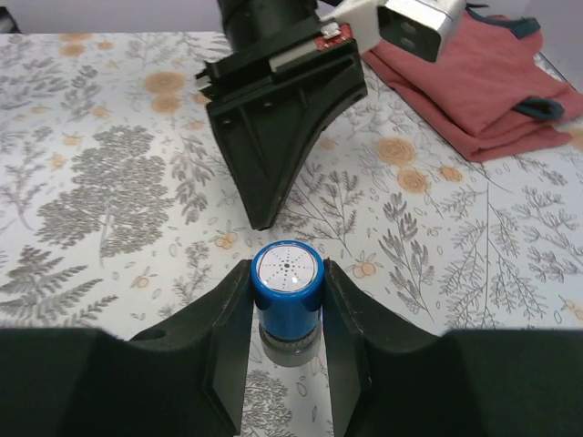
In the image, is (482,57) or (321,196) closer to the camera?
(321,196)

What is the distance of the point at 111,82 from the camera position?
0.400 metres

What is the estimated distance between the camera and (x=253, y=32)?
21.8cm

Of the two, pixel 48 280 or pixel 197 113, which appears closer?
pixel 48 280

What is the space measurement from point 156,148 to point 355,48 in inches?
8.48

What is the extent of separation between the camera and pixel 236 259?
270 mm

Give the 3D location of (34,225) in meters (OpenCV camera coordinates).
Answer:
(-0.205, 0.002, 0.281)

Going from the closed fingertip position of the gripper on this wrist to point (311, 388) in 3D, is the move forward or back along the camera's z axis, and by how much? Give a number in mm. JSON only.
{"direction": "forward", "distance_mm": 68}

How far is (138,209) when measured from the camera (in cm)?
29.4

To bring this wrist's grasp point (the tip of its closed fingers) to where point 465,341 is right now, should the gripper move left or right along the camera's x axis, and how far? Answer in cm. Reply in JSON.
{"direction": "right", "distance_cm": 1.8}

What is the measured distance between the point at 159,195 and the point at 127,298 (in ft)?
0.309

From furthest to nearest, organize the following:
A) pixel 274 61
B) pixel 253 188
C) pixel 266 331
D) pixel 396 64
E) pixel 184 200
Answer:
pixel 396 64
pixel 184 200
pixel 253 188
pixel 274 61
pixel 266 331

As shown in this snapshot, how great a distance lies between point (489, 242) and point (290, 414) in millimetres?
202

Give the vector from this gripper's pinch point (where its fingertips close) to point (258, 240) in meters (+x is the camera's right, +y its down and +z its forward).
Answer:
(-0.025, -0.005, 0.130)

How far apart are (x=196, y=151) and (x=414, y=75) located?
0.243 meters

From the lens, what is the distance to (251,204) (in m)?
0.239

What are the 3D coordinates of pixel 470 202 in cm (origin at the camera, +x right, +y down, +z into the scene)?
(15.6, -1.7, 31.1)

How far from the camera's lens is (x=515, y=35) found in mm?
423

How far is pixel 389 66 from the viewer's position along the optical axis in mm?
406

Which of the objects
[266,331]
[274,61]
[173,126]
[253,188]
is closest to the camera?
[266,331]

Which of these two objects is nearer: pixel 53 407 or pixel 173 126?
pixel 53 407

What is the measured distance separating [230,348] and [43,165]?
33.0 cm

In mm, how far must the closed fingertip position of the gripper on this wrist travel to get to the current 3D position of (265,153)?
106

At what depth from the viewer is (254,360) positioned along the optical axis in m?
0.226

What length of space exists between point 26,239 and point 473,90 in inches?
16.68

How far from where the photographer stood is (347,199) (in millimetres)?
308

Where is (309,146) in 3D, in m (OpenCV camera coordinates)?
(0.012, -0.052, 0.243)
